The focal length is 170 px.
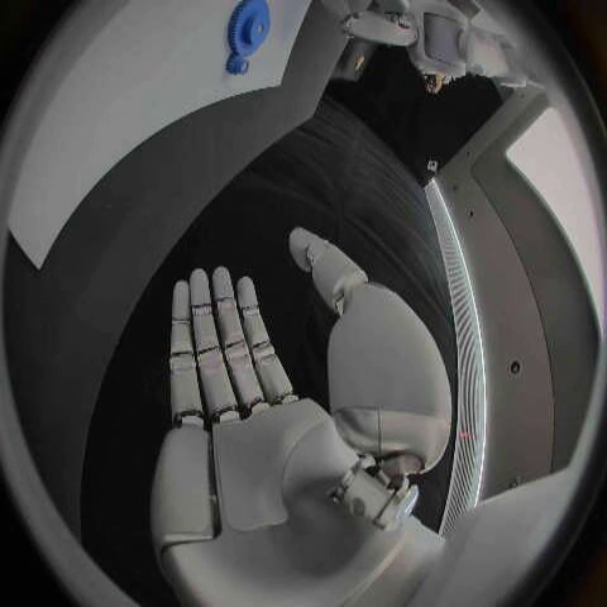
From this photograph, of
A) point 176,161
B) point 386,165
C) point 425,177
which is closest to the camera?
point 176,161

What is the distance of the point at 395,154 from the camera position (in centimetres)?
188.8

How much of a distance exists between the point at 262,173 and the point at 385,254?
2.415 feet

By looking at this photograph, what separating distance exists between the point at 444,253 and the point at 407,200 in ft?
2.202

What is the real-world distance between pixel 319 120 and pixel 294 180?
3.112 ft

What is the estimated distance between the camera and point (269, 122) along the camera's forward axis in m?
0.293

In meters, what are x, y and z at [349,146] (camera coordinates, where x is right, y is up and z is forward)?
(0.452, 1.117, 1.238)

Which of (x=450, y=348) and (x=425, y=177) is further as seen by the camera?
(x=425, y=177)

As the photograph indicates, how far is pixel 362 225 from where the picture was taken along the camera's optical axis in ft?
2.897

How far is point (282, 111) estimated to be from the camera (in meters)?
0.312

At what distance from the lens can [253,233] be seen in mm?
598

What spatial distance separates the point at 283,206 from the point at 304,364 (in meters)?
0.529

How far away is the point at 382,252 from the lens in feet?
2.885

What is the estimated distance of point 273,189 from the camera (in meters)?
0.710

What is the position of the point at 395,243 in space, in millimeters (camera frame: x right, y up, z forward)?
(624, 308, 980)

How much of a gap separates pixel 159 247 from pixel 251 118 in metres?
0.228

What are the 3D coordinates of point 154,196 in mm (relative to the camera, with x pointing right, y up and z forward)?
(-159, 94, 134)

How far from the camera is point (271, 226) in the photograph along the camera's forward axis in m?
0.639

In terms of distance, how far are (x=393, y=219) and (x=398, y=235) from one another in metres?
0.130

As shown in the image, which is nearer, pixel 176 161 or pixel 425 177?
pixel 176 161

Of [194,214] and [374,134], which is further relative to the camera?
[374,134]

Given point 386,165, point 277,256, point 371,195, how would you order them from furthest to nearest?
1. point 386,165
2. point 371,195
3. point 277,256

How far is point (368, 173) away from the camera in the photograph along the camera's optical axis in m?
1.181
